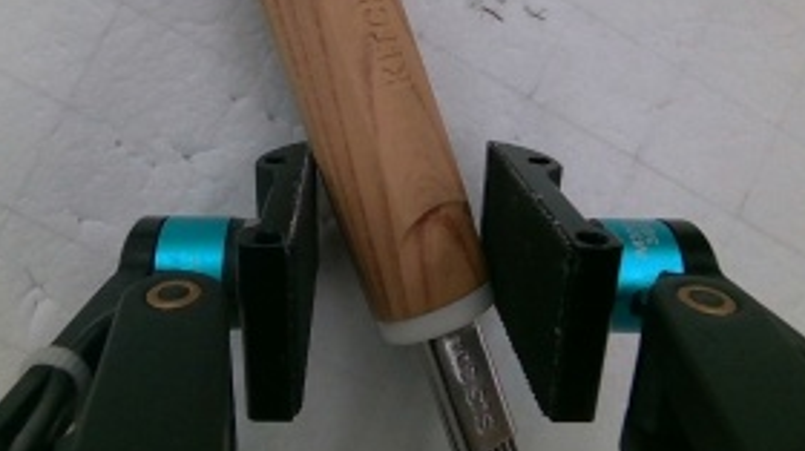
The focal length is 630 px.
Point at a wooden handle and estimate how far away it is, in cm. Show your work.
Pixel: (352, 67)
Edges: (293, 87), (416, 46)
Size in pixels = √((416 − 293)² + (87 − 46)²) = 130 px
True size ≈ 1.7 cm
Distance from the camera = focal length × true size ÷ size in pixels = 630 × 1.7 ÷ 130 = 8.2 cm
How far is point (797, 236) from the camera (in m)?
0.118
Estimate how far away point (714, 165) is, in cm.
11.6
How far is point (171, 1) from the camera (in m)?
0.102
